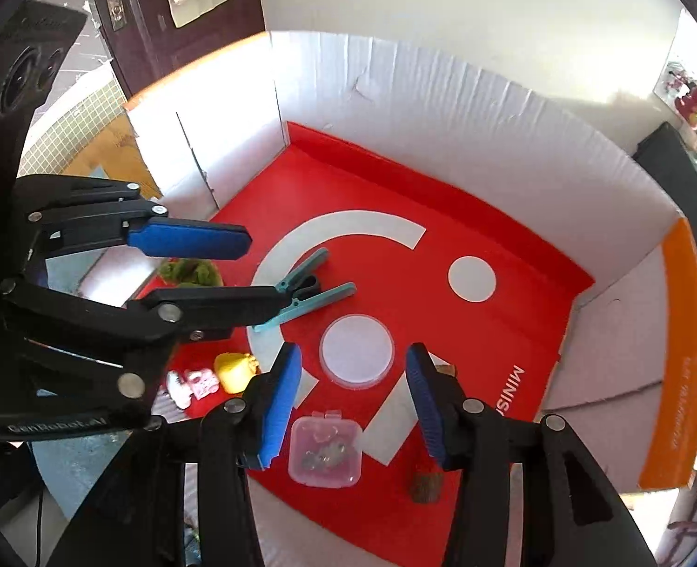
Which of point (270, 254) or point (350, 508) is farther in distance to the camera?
point (270, 254)

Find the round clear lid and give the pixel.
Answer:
(357, 351)

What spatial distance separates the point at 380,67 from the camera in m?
0.134

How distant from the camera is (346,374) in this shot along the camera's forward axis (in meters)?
0.135

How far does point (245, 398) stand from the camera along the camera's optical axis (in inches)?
3.21

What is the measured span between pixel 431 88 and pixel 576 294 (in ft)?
0.534

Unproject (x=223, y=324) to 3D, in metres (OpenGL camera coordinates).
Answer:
(-0.046, -0.015, -0.097)

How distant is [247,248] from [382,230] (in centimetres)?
8.9

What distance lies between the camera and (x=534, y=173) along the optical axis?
12.6 cm

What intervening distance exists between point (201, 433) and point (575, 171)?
192 millimetres

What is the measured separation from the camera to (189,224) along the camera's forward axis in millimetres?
111

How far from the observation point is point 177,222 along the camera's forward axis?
108 millimetres

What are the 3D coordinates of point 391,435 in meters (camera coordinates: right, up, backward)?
(0.021, -0.076, -0.128)

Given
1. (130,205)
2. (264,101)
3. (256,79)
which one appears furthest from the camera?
(264,101)

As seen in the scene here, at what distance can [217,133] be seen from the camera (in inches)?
6.34

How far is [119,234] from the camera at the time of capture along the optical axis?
9.4 cm

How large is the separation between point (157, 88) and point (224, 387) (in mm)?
164

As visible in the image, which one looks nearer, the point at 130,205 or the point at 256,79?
the point at 130,205

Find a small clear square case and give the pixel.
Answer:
[325, 451]
